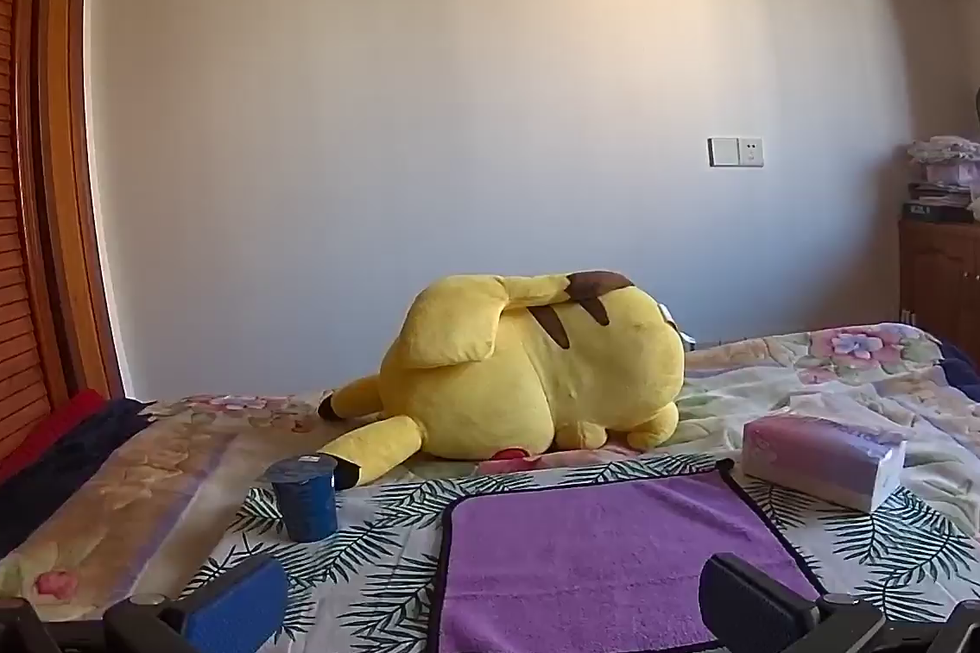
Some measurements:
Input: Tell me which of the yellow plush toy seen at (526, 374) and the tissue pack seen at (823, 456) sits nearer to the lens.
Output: The tissue pack.
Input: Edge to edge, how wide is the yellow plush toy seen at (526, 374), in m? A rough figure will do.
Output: Approx. 0.23 m.
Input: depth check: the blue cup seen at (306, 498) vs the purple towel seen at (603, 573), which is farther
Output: The blue cup.
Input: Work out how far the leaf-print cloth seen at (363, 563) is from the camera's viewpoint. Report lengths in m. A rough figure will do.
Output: Approx. 0.53 m.
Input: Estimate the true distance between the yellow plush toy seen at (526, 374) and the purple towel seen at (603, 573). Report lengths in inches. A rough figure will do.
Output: Approx. 13 in.
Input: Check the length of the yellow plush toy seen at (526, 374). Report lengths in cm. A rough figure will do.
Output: Approx. 50 cm.
